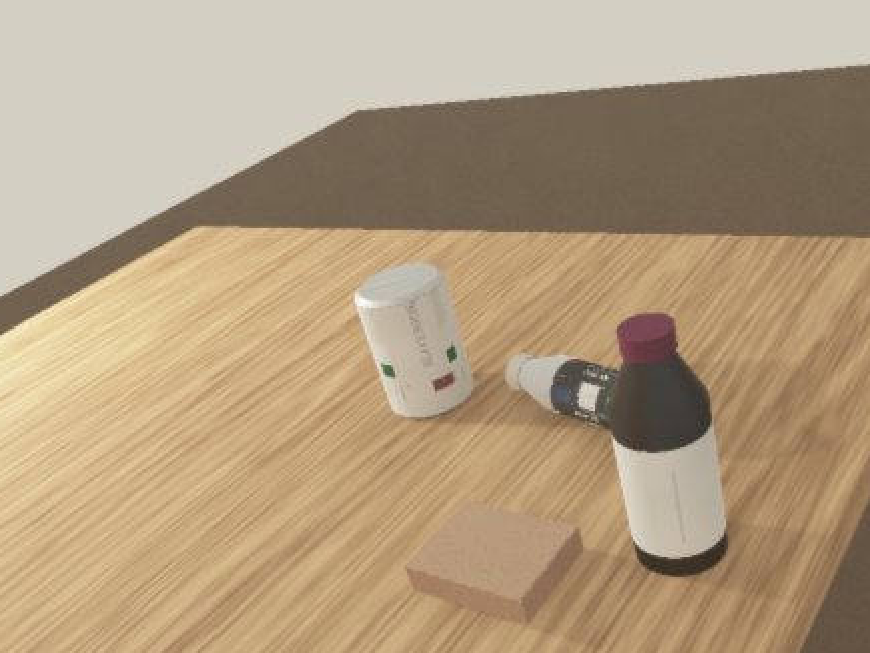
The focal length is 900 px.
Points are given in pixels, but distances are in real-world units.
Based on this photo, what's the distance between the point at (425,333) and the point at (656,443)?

28 cm.

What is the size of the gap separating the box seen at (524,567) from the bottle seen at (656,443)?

3 cm.

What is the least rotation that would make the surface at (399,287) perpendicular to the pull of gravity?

1°.

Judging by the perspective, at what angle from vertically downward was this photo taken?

66°.

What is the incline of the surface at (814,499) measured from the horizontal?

0°.

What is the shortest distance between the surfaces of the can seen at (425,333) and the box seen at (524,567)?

15 cm.

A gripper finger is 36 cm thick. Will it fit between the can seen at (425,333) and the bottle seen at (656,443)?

No.

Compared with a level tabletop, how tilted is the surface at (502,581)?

1°.

